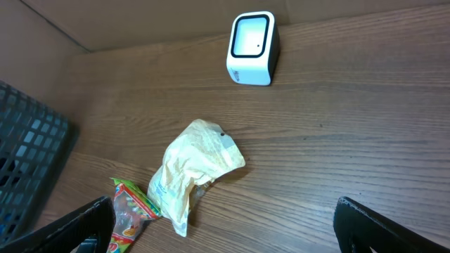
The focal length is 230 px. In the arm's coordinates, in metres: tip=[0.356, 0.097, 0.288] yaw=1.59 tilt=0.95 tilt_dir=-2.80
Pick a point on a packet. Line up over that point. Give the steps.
Packet: pixel (135, 209)
Going straight down, the gripper lands at: (302, 228)
Offset right in the image: about -0.290 m
Offset up in the image: about 0.032 m
Image right, in the arm's axes = (cos(yaw), sin(yaw)) = (cos(1.59), sin(1.59)) = (-0.019, 1.000)
Image up, in the arm's axes = (-sin(yaw), cos(yaw)) = (-1.000, -0.019)
Move = offset right * image right + offset up * image up = -0.290 * (-0.019, 1.000) + 0.032 * (-1.000, -0.019) = (-0.026, -0.291) m
New position = tip + move = (0.356, 0.097) + (-0.026, -0.291) = (0.330, -0.194) m
Distance to move = sqrt((-0.026)^2 + (-0.291)^2) = 0.292 m
Already lined up (within 0.02 m)? 0.292 >= 0.02, so no
